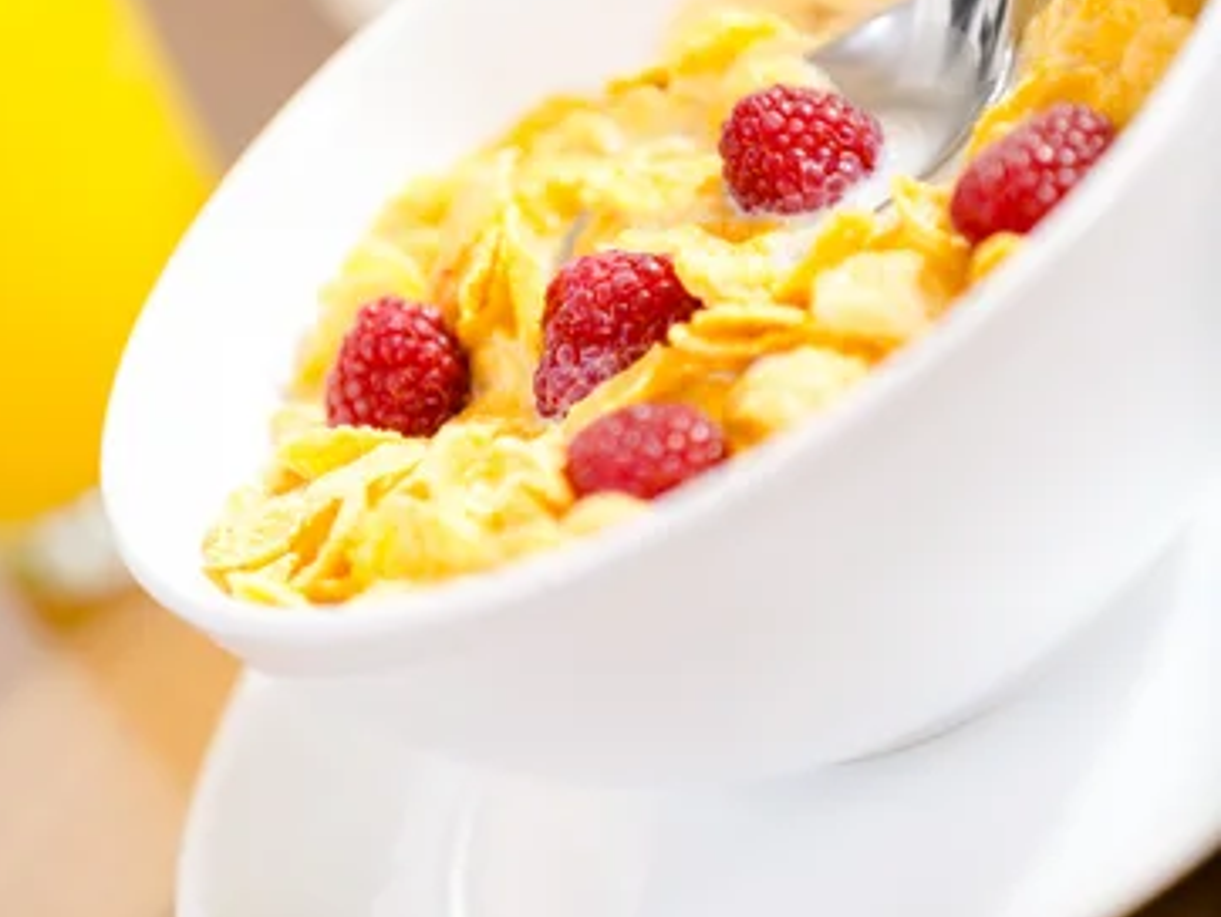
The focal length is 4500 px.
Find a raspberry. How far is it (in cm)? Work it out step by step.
Position in the image: (605, 321)
Edges: (537, 409), (666, 261)
Span in the image = √((666 − 537)² + (409 − 261)²) = 196 px
Actual span ≈ 2.2 cm
Distance = focal length × actual span / span in the image = 4500 × 2.2 / 196 = 50.5 cm
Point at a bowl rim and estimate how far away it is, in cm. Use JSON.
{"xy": [750, 466], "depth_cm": 46.0}
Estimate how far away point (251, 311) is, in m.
0.548
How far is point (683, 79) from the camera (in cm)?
55.2
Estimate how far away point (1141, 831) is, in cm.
47.6
